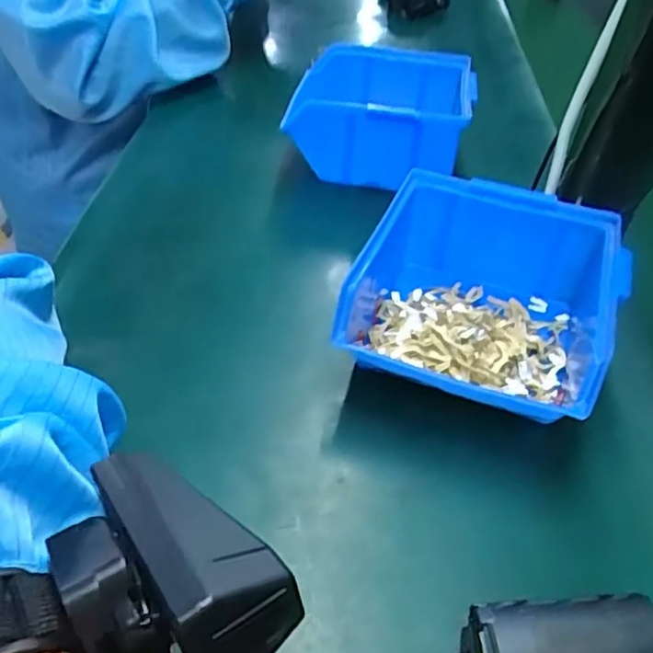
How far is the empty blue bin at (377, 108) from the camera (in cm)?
49.3
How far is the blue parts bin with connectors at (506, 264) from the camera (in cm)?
34.0
